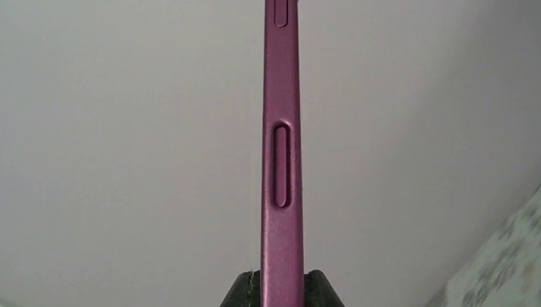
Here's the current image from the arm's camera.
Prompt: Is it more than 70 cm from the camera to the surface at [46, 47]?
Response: Nope.

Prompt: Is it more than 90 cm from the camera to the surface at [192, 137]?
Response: Nope.

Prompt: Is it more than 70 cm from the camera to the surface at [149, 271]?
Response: Nope.

